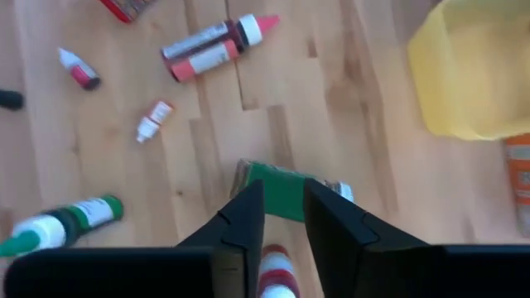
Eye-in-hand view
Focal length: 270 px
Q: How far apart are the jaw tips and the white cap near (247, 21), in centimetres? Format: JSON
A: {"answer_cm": 20.4}
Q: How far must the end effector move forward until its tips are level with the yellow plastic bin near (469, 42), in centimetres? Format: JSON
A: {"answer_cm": 21.1}
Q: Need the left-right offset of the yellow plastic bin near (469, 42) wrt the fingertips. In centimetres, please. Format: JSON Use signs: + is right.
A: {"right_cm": 21.0}
